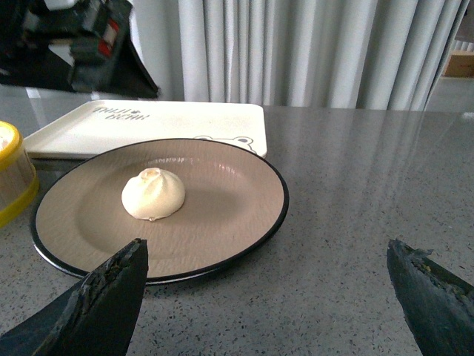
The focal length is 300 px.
To reach the yellow-rimmed wooden steamer basket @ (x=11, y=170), the hand has to go left.
To reach the off-white pleated bun, the hand has to go left.
To reach the beige plate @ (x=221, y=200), the hand has to go left.
The z-distance from the camera to the yellow-rimmed wooden steamer basket is thirty-one centimetres.
